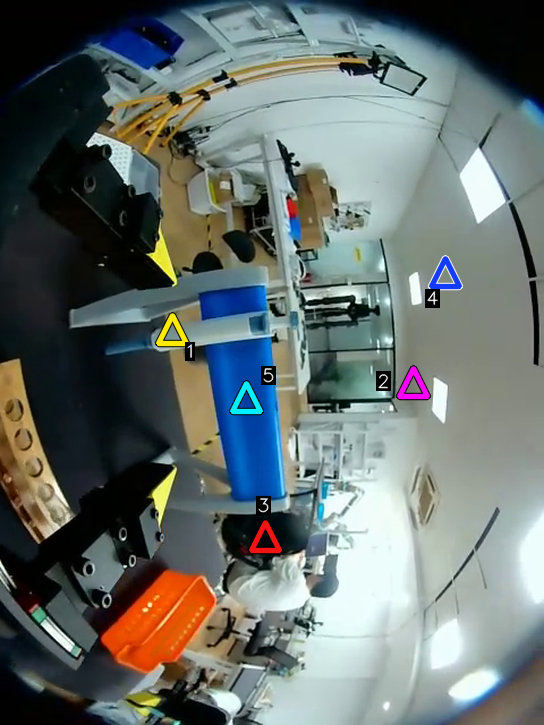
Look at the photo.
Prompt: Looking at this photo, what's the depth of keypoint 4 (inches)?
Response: Roughly 91.0 inches.

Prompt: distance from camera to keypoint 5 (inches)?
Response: Roughly 10.1 inches.

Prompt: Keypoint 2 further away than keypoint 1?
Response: Yep.

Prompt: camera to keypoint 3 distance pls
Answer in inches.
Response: Roughly 46.6 inches.

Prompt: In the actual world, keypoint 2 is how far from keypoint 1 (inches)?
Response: Roughly 216.4 inches.

